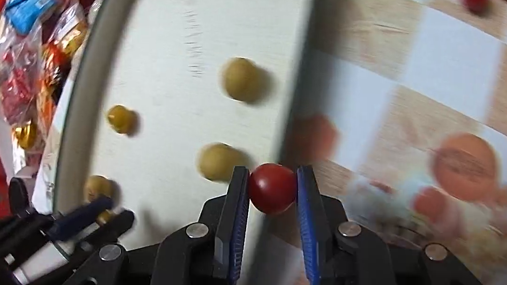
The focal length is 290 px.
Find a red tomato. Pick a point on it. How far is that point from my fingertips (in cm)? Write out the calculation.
Where the fingertips would meet: at (273, 182), depth ≈ 12.9 cm
Red tomato: at (271, 181), depth ≈ 11.3 cm
Ahead = object depth - fingertip depth = 11.3 - 12.9 = -1.6 cm
Right of the fingertips ≈ -0.1 cm
Down from the fingertips ≈ -0.5 cm
Total distance = √(ahead² + right² + down²) = √((-1.6)² + (-0.1)² + (-0.5)²) = 1.7 cm
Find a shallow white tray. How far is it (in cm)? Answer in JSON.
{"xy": [170, 25], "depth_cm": 23.9}
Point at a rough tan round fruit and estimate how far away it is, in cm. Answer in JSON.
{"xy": [216, 160], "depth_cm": 17.5}
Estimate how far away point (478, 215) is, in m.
0.139
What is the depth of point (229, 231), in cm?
7.5
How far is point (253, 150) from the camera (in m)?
0.193
